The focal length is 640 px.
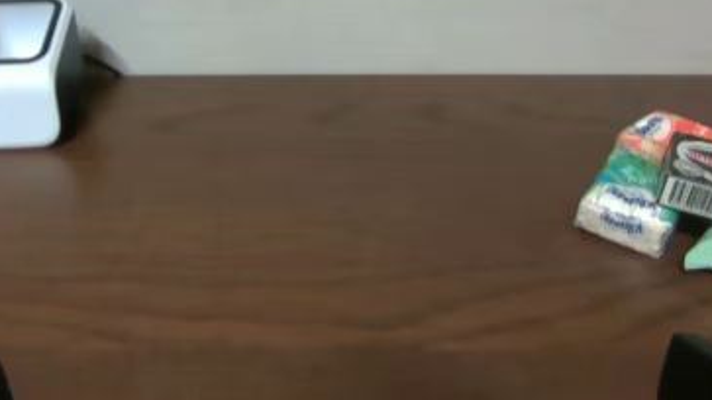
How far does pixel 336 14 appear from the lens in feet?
1.878

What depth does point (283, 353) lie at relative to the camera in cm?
31.9

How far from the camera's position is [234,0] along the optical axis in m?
0.561

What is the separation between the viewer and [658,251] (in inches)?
15.20

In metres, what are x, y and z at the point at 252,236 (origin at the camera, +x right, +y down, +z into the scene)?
(-0.065, 0.022, 0.396)

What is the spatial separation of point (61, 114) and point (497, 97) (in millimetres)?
366

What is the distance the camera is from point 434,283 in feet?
1.203

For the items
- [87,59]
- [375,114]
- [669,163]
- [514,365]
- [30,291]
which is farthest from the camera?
[87,59]

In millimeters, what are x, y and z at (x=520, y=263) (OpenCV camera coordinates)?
(96, 37, 383)

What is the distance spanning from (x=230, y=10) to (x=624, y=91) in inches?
14.45

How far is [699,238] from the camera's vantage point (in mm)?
405

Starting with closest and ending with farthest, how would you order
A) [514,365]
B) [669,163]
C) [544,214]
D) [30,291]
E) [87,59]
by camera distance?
[514,365], [30,291], [669,163], [544,214], [87,59]

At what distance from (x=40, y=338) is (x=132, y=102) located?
0.922 ft

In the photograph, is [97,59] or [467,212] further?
[97,59]

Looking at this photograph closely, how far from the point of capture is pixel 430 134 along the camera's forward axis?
0.513 m

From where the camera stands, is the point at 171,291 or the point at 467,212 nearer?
the point at 171,291

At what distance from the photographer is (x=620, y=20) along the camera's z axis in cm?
58.5

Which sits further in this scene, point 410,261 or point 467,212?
point 467,212

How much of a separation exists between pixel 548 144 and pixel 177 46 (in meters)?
0.342

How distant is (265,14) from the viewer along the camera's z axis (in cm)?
57.0

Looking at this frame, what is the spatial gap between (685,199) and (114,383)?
33.1 centimetres

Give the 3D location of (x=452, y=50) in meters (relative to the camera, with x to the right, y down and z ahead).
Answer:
(0.089, -0.141, 0.595)

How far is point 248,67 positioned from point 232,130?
0.110m
